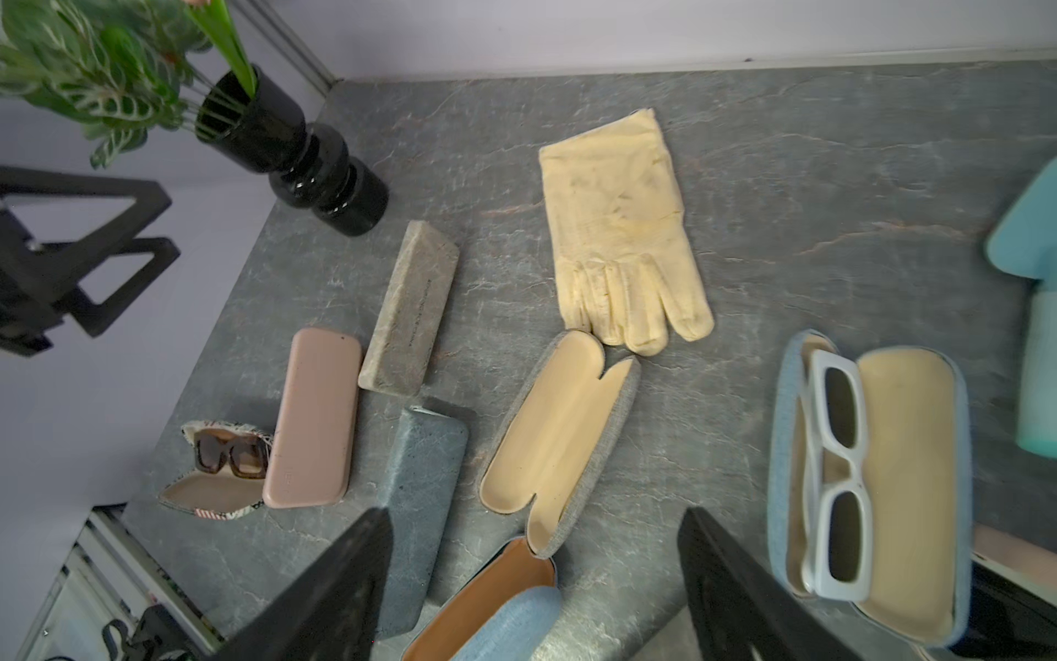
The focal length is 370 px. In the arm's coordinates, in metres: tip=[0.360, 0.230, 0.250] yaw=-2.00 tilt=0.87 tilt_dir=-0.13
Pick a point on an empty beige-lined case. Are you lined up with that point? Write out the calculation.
Empty beige-lined case: pixel (556, 435)
Spot straight below the gripper: (627, 489)
Gap right in the picture ≈ -0.055 m
Gap up in the picture ≈ 0.041 m
Picture right, in the arm's axes = (cos(yaw), sin(yaw)) = (cos(-2.00), sin(-2.00)) = (-0.416, -0.909)
Picture up, in the arm's axes = (-sin(yaw), cos(yaw)) = (0.909, -0.416)
Move = gap right × picture right + gap up × picture up = -0.055 × (-0.416, -0.909) + 0.041 × (0.909, -0.416) = (0.060, 0.033) m
New position = tip + move = (0.360, 0.230) + (0.060, 0.033) = (0.420, 0.263) m
Length of the move = √(0.060² + 0.033²) = 0.068 m
Lined up (within 0.02 m)? 0.068 ≥ 0.02, so no
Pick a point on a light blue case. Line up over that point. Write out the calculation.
Light blue case: pixel (870, 481)
Spot straight below the gripper: (627, 489)
Gap right in the picture ≈ 0.161 m
Gap up in the picture ≈ 0.009 m
Picture right, in the arm's axes = (cos(yaw), sin(yaw)) = (cos(-2.00), sin(-2.00)) = (-0.416, -0.909)
Picture up, in the arm's axes = (-sin(yaw), cos(yaw)) = (0.909, -0.416)
Move = gap right × picture right + gap up × picture up = 0.161 × (-0.416, -0.909) + 0.009 × (0.909, -0.416) = (-0.059, -0.150) m
New position = tip + move = (0.360, 0.230) + (-0.059, -0.150) = (0.301, 0.080) m
Length of the move = √((-0.059)² + (-0.150)²) = 0.161 m
Lined up before the move (within 0.02 m)? 0.161 ≥ 0.02, so no
